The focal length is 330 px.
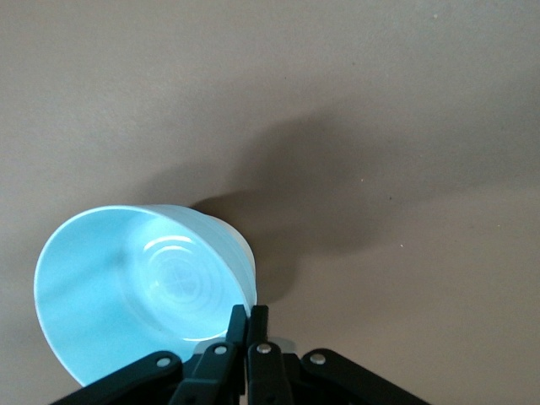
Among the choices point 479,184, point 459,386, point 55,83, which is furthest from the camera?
point 459,386

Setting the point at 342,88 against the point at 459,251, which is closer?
the point at 342,88

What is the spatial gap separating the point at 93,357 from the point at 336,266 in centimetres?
18.9

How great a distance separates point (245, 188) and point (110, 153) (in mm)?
118

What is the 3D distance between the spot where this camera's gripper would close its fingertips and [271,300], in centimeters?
15.1

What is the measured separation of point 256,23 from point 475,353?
0.33m

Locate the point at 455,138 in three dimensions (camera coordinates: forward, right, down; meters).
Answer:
(0.220, 0.124, -0.044)

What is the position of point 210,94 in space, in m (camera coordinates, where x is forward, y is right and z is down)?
(0.238, -0.045, -0.080)

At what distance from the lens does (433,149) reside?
0.23 meters

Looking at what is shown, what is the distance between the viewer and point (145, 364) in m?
0.11

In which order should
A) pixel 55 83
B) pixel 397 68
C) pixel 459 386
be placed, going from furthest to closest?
pixel 459 386 > pixel 55 83 > pixel 397 68

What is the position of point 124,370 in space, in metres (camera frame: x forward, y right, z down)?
(0.105, -0.048, 0.054)

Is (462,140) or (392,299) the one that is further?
(392,299)

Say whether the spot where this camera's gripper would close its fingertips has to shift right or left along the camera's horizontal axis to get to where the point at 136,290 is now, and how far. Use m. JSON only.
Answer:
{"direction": "left", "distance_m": 0.081}

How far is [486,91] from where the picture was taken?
0.20 m

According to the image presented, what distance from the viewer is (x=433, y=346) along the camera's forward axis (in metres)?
0.30

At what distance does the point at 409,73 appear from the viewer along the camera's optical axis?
0.21 metres

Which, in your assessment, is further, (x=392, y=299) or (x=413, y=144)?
(x=392, y=299)

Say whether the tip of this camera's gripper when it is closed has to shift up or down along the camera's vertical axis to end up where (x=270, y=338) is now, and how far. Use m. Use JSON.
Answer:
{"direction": "down", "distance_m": 0.078}

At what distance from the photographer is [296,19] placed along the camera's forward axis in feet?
0.68

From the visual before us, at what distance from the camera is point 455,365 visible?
30.5cm

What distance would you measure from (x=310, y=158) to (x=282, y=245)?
0.08m

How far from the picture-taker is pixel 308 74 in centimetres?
22.0

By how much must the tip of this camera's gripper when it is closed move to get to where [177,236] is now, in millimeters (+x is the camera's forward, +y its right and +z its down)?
(50, -51, -38)

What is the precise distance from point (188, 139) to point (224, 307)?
131mm

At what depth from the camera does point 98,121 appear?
0.26 m

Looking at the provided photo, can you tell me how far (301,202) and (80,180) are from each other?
0.20 metres
